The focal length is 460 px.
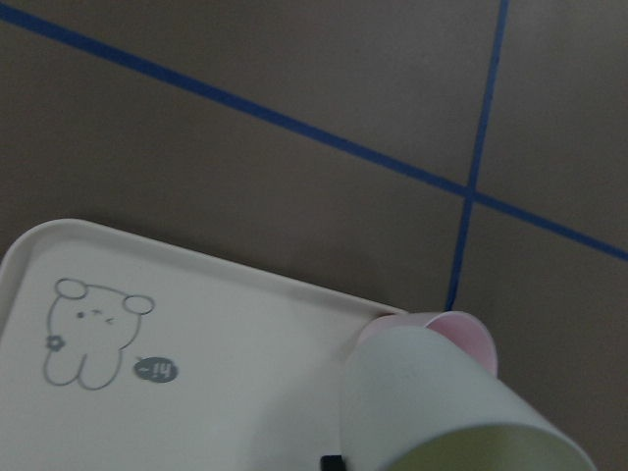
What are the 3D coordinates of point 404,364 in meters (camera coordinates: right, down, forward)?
(0.036, 0.051, 0.182)

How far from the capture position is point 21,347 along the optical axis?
271 millimetres

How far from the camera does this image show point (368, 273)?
1.212 ft

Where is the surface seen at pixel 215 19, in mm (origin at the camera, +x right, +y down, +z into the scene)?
(-72, -160, 333)

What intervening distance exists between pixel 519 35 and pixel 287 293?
1.137ft

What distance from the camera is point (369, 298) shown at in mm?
368

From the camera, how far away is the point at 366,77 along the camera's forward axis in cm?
38.0

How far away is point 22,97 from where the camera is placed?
282 millimetres

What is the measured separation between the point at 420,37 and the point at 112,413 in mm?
382

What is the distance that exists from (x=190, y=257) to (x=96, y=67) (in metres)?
0.14

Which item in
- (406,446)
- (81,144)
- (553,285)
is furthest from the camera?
(553,285)

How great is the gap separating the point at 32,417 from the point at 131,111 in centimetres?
20.2

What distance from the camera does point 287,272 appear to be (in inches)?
13.48

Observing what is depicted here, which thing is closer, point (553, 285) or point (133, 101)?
point (133, 101)

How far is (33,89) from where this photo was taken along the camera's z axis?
0.936ft

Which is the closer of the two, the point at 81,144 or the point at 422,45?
the point at 81,144

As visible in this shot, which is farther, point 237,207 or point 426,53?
point 426,53

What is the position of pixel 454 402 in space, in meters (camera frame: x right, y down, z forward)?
(0.050, 0.059, 0.163)

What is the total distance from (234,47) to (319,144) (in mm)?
95

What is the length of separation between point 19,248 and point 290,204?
179mm

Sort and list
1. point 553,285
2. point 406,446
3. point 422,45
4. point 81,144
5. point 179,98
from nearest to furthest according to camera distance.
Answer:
point 406,446 < point 81,144 < point 179,98 < point 422,45 < point 553,285

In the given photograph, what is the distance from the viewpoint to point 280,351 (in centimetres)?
33.5

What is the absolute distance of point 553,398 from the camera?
441 mm
